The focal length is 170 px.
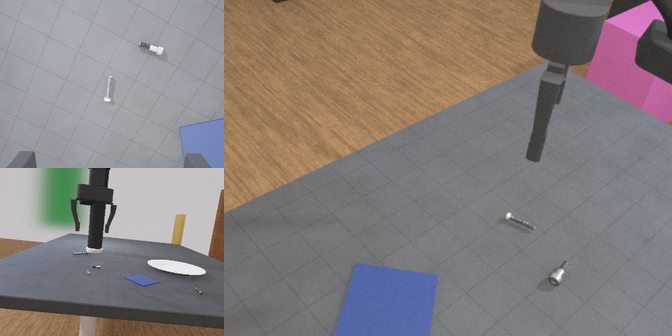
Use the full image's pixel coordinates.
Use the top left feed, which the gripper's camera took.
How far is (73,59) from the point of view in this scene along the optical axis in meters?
0.221

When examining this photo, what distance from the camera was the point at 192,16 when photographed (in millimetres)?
207

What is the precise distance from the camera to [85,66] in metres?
0.223

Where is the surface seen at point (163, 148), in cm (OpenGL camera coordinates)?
(7.6, -9.5, -25.7)

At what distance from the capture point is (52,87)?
0.757 feet

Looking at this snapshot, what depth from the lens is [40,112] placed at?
0.790ft

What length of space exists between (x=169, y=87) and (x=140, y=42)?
0.240 ft

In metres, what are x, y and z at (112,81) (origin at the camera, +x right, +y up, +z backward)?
(0.001, 0.004, -0.229)

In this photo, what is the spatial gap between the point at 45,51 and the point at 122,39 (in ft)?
0.327

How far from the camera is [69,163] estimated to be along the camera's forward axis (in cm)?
26.4

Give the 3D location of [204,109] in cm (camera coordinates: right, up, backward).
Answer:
(12.7, -3.5, -24.0)

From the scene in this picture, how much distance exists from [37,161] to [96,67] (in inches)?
6.81

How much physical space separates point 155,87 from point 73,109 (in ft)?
0.384

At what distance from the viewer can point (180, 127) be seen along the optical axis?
24.5 cm

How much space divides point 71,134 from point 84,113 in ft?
0.131

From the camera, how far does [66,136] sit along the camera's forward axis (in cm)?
25.1

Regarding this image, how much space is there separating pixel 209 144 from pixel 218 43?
0.470ft

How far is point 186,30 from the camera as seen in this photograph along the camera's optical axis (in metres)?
0.211
